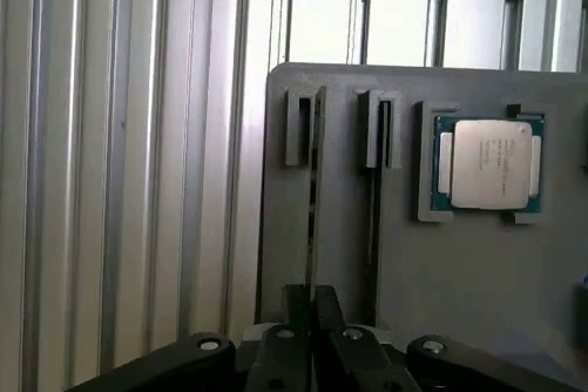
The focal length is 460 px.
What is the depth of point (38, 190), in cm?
23.4
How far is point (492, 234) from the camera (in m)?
0.230
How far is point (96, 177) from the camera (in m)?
0.233
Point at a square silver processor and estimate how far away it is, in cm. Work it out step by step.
Position in the image: (491, 161)
Edges: (492, 120), (492, 209)
Size in pixels = 209 - 120 = 89 px
Actual size ≈ 4.2 cm
Depth = focal length × actual size / size in pixels = 460 × 4.2 / 89 = 21.7 cm
